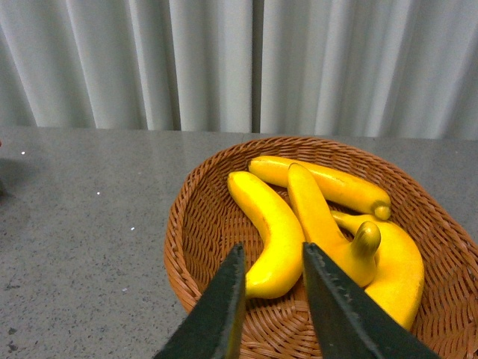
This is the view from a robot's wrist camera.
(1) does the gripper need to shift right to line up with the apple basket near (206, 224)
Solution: No.
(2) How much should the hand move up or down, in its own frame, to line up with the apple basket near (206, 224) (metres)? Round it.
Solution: 0.13 down
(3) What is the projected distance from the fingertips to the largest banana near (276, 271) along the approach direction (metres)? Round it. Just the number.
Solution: 0.11
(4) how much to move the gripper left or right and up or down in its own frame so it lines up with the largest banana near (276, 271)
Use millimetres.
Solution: 24 to the right, 122 down
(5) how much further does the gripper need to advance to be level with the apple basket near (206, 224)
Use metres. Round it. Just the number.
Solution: 0.18
